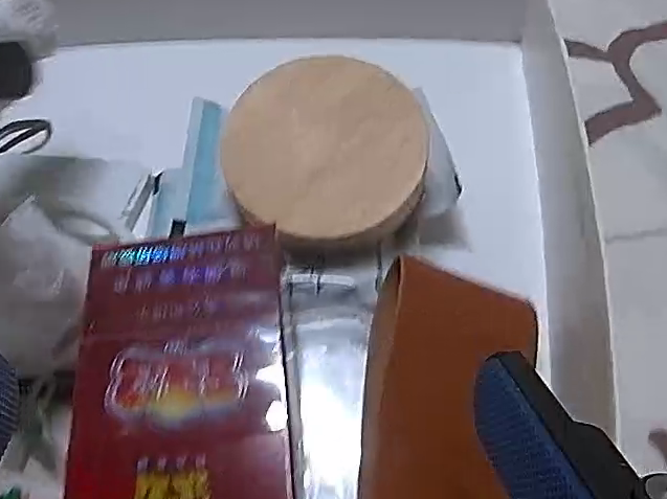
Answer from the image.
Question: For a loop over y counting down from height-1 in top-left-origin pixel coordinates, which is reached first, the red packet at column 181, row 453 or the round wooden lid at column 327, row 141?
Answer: The red packet

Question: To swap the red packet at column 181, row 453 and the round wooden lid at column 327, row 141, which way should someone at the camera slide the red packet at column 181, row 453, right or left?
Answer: Right

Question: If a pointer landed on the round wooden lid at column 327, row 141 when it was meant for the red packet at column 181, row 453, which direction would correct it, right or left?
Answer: Left

